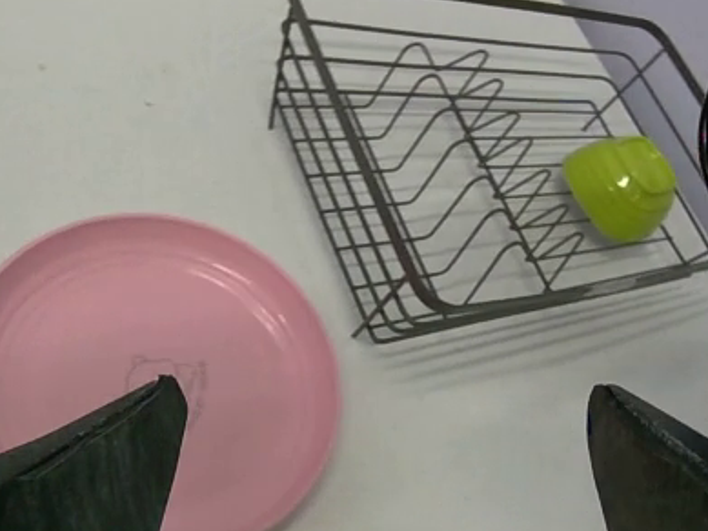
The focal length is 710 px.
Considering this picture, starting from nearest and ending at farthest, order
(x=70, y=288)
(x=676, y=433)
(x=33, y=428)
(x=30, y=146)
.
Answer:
1. (x=676, y=433)
2. (x=33, y=428)
3. (x=70, y=288)
4. (x=30, y=146)

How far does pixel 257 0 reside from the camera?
616 millimetres

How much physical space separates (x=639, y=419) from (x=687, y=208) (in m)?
0.681

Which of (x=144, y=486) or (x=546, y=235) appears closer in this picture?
(x=144, y=486)

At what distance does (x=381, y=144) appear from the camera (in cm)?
58.9

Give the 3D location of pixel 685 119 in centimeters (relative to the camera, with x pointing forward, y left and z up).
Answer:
(79.7, -38.0, 16.8)

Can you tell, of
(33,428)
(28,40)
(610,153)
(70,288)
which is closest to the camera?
(33,428)

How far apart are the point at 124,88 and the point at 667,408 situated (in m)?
0.491

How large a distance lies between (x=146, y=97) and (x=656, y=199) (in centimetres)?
42.1

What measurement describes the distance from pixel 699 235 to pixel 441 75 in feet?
1.001

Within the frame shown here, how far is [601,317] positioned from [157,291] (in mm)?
370

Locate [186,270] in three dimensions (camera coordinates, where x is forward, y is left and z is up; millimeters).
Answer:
(454, 103, -4)

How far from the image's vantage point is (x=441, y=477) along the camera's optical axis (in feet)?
1.487

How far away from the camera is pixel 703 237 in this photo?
0.687 m

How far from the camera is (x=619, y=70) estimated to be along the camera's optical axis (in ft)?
2.812

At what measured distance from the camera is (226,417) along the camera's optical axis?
415 mm

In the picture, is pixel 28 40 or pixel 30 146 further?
pixel 28 40

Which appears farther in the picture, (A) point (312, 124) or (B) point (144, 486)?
(A) point (312, 124)

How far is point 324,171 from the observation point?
0.548 metres

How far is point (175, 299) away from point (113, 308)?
37mm

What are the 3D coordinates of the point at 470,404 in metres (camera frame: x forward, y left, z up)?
(0.494, -0.083, -0.098)

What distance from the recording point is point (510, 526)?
45.6 cm

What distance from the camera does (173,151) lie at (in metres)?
0.498
